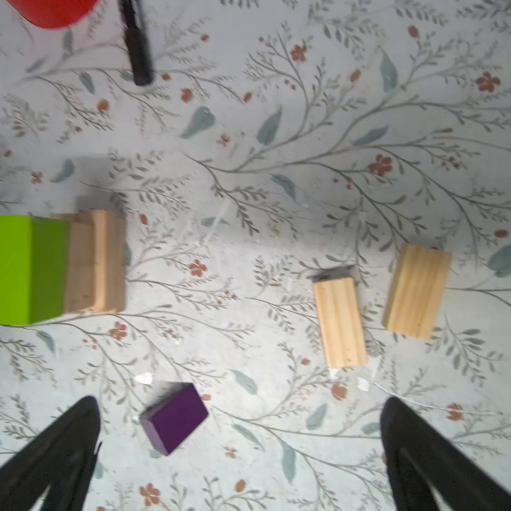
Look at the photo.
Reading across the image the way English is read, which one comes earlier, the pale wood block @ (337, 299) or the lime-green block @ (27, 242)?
The lime-green block

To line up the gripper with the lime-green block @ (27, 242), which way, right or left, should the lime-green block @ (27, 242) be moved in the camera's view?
Right

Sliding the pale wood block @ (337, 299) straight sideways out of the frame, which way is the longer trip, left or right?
Left

